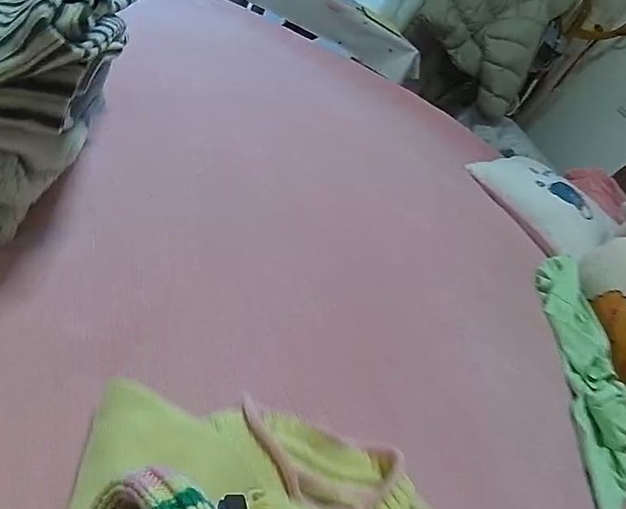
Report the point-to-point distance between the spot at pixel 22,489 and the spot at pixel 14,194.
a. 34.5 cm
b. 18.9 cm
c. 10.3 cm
b
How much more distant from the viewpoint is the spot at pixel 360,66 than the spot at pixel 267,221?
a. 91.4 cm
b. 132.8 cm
a
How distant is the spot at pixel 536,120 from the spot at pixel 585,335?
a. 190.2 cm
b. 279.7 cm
a
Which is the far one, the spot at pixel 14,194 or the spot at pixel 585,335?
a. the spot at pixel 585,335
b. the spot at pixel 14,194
a
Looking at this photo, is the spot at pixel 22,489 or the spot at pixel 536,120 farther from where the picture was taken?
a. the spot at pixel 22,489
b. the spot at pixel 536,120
b
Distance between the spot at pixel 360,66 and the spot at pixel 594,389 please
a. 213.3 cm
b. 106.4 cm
b
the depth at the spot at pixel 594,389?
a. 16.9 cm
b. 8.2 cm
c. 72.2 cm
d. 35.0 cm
c
